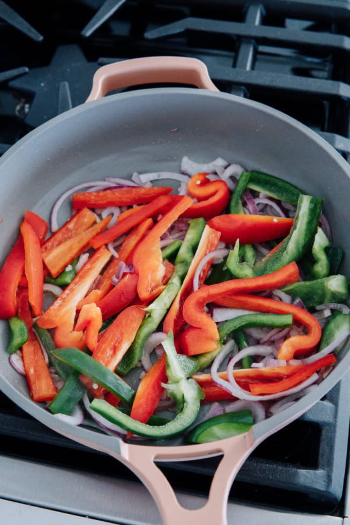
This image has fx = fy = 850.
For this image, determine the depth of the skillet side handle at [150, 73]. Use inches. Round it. I'd estimate 26 inches.
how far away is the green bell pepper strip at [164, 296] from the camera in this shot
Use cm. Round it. Its depth is about 61 centimetres.
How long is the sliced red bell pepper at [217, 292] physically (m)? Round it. Approximately 0.10 metres.
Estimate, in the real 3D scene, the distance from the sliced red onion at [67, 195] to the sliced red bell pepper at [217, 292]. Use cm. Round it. My estimate is 16 centimetres.
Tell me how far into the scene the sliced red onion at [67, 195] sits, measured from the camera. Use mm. About 679 millimetres from the camera.
